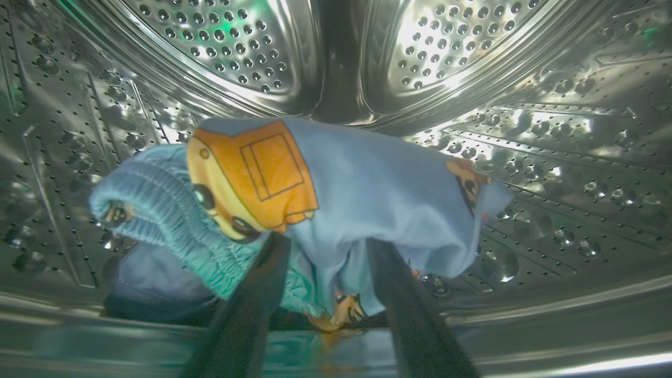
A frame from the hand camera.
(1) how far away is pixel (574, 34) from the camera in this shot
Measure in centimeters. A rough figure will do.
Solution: 22
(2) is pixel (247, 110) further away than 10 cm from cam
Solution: yes
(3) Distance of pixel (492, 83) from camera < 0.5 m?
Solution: yes
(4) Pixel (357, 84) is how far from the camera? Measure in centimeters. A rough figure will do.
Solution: 28
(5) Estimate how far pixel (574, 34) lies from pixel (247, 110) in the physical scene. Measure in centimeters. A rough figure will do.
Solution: 31
